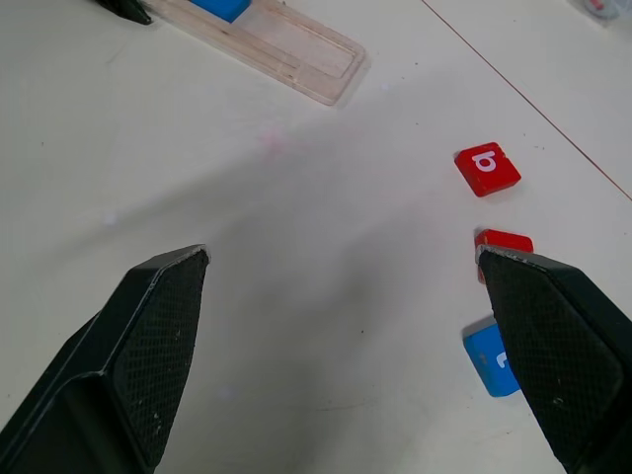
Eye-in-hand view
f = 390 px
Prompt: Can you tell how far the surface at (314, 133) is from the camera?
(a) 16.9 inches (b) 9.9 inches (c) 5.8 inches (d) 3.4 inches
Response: (b) 9.9 inches

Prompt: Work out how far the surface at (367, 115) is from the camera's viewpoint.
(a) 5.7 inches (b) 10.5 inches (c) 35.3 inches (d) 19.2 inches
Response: (b) 10.5 inches

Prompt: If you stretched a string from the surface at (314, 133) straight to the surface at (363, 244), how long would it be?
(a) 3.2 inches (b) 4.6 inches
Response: (a) 3.2 inches

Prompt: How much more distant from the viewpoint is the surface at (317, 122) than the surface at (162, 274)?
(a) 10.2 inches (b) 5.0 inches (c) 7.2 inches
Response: (c) 7.2 inches

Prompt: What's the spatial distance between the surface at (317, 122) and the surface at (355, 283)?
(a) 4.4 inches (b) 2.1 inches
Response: (a) 4.4 inches

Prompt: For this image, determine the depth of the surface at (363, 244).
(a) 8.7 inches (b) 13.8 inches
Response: (a) 8.7 inches

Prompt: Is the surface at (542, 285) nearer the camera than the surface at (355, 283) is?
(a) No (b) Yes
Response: (b) Yes

